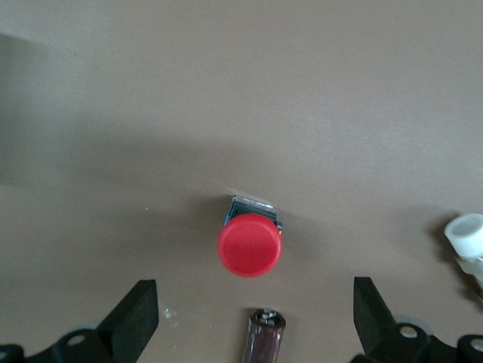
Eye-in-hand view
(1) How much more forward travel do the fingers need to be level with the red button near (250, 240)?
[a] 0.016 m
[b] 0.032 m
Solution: b
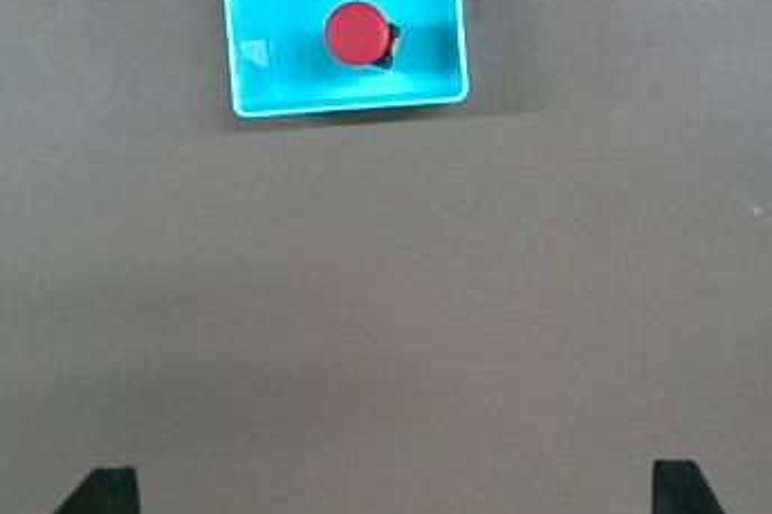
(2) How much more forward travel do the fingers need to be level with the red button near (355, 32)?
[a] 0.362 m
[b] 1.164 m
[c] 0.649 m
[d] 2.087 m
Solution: a
